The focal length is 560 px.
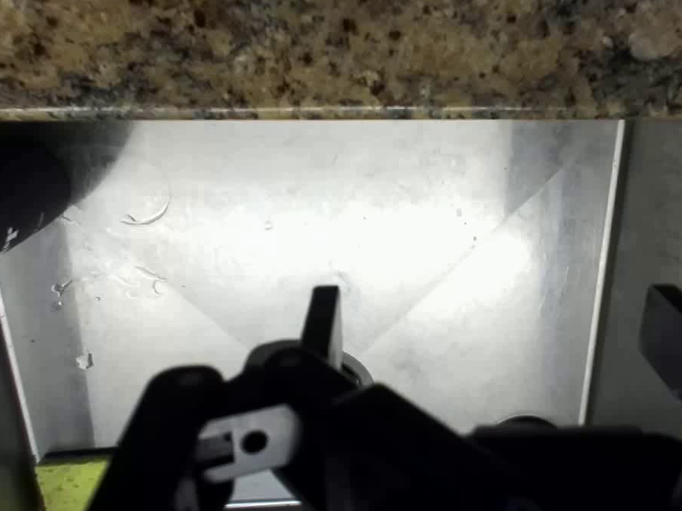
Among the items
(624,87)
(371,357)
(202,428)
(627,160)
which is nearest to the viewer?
(202,428)

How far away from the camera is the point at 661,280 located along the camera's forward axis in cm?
38.9

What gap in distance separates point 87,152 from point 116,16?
0.204 metres

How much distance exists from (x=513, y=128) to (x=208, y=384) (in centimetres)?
39.0

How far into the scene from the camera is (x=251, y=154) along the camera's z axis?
0.454 metres

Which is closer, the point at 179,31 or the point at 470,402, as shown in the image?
the point at 179,31

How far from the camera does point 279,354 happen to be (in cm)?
11.8

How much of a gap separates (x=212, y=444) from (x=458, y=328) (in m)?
0.416

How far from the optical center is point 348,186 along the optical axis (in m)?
0.459

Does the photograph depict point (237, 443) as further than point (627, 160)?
No

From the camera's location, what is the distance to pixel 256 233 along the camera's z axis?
476 millimetres

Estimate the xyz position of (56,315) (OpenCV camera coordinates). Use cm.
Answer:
(-24.4, 5.2, 50.7)

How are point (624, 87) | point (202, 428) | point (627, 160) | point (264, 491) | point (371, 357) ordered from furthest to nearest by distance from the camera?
1. point (264, 491)
2. point (371, 357)
3. point (627, 160)
4. point (624, 87)
5. point (202, 428)

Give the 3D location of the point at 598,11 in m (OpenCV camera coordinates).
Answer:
(0.130, -0.124, 0.272)

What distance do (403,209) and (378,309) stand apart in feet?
0.310

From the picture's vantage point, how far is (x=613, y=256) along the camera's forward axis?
0.465m

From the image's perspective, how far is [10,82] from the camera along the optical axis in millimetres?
295

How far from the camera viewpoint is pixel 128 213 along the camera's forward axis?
475mm

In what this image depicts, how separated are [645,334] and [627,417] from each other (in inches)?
13.70

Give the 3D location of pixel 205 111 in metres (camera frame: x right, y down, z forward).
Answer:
(-0.068, -0.074, 0.292)

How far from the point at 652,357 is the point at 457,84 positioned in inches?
7.12

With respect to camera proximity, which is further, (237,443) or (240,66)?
(240,66)

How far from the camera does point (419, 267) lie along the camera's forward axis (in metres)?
0.482
